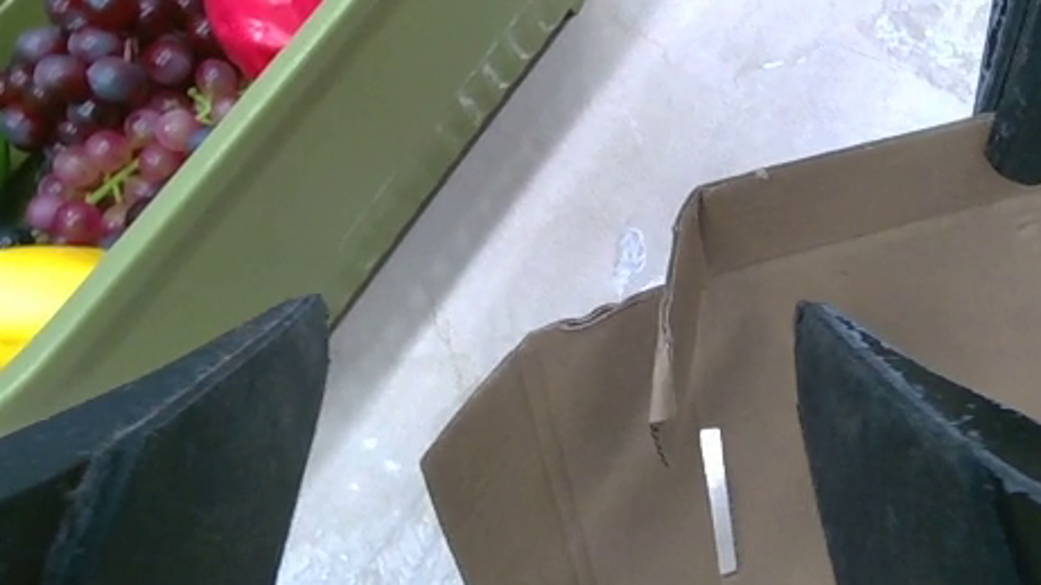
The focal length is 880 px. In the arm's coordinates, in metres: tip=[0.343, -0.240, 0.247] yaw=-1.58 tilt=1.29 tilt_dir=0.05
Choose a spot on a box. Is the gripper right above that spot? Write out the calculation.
Box: at (640, 549)
Where the gripper would land: (578, 343)
Offset right in the image ~ 0.003 m
Offset up in the image ~ -0.033 m
Image right, in the arm's axes = (cos(yaw), sin(yaw)) = (cos(-1.58), sin(-1.58)) = (-0.009, -1.000)
Image up, in the arm's axes = (-sin(yaw), cos(yaw)) = (1.000, -0.009)
Move = offset right * image right + offset up * image up = 0.003 * (-0.009, -1.000) + (-0.033) * (1.000, -0.009) = (-0.033, -0.003) m
Target = tip + move = (0.343, -0.240) + (-0.033, -0.003) = (0.310, -0.243) m
Distance to move = sqrt((-0.033)**2 + (-0.003)**2) = 0.033 m
Lined up (within 0.02 m)? 0.033 >= 0.02, so no
